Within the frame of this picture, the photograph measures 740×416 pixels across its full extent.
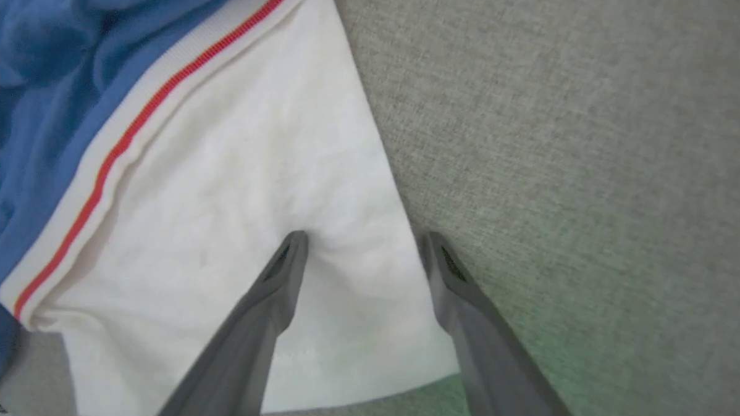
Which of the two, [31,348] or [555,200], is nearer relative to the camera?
[555,200]

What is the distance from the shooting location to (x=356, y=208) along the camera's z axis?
0.094 meters

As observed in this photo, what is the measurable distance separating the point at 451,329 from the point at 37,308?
14.6cm

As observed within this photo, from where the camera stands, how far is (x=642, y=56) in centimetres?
8.7

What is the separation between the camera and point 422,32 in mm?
95

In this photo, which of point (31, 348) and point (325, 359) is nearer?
point (325, 359)

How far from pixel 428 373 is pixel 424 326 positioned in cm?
1.5

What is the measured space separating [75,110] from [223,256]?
0.076 meters

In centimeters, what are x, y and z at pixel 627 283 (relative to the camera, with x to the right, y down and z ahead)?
(7.3, 2.2, 8.6)

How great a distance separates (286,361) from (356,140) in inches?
2.98

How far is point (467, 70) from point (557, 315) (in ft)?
0.254

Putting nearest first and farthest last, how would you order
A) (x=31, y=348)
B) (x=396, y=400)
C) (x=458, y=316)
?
(x=458, y=316)
(x=396, y=400)
(x=31, y=348)

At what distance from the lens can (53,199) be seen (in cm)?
10.2

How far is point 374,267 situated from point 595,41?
96mm

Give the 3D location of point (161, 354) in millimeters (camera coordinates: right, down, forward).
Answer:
(-72, 51, 103)

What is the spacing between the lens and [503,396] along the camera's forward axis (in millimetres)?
58

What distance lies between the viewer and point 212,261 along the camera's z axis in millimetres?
100

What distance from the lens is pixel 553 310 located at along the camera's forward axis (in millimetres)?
88

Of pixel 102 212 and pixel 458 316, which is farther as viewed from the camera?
pixel 102 212

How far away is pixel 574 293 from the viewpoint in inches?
3.45

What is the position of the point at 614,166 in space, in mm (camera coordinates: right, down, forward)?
(71, -12, 87)

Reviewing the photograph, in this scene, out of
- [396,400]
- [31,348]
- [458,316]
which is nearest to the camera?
[458,316]

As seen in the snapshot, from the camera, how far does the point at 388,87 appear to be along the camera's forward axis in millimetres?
95
